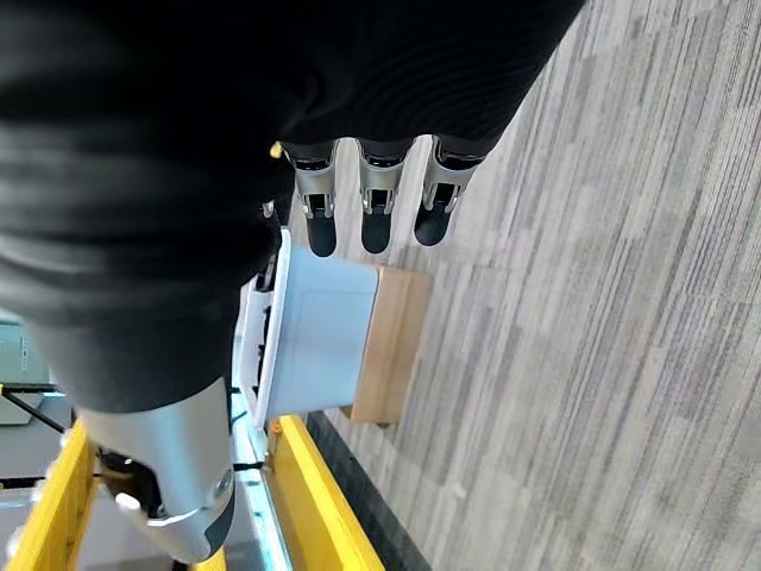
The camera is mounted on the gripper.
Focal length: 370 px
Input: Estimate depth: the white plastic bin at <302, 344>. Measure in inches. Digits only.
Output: 34.8
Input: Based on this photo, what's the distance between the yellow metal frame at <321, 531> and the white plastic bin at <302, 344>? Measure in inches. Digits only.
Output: 23.7
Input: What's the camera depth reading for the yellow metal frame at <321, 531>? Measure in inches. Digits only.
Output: 43.1
